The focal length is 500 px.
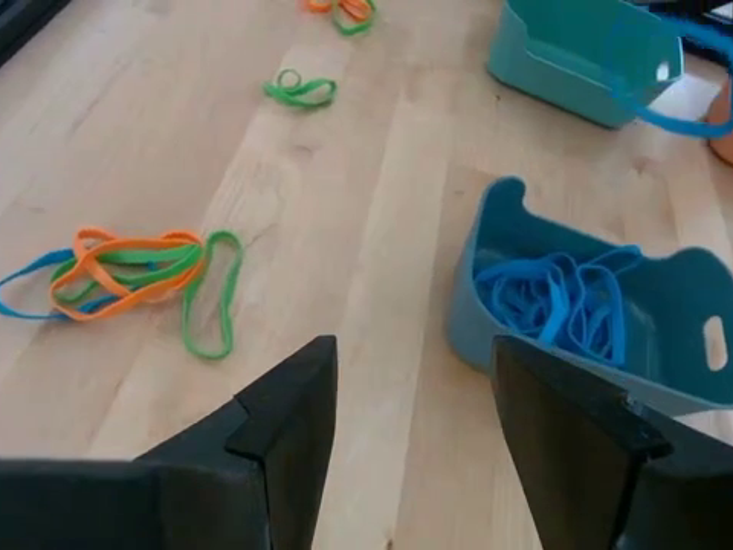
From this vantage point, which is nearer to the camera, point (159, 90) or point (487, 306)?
point (487, 306)

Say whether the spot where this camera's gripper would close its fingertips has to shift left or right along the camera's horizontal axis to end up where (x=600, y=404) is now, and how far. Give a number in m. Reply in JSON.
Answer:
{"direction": "right", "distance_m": 0.023}

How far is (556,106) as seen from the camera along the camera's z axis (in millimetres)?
426

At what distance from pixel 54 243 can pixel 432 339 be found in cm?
21.1

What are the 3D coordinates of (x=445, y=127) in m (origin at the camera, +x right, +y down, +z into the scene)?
(0.060, -0.114, 0.382)

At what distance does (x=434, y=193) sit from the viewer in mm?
342

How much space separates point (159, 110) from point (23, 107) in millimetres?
78

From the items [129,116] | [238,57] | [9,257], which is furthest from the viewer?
[238,57]

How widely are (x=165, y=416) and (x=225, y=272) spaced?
3.25 inches

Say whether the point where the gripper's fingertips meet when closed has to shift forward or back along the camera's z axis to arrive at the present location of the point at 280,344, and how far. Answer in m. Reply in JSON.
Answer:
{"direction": "forward", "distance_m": 0.151}

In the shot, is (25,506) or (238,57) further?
(238,57)

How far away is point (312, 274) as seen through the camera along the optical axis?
288mm

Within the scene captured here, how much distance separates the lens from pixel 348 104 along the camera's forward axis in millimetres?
371

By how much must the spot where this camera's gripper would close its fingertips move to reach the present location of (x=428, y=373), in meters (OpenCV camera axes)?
(0.022, 0.034, 0.160)

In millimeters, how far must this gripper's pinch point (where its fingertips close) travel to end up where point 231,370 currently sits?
161

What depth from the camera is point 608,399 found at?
7.4 centimetres

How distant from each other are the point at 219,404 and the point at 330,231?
122 millimetres

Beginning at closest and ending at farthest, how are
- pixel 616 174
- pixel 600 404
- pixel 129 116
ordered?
1. pixel 600 404
2. pixel 129 116
3. pixel 616 174

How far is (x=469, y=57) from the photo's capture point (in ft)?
1.443

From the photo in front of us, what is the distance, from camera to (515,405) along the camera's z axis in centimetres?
9.5

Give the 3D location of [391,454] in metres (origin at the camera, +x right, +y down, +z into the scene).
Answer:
(0.012, 0.088, 0.242)

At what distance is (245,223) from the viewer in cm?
29.6

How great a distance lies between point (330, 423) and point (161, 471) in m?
0.061

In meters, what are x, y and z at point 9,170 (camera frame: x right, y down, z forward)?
(-0.202, -0.059, 0.280)

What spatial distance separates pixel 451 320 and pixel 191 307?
0.139 meters

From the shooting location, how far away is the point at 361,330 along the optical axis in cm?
27.5

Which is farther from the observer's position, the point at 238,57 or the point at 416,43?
the point at 416,43
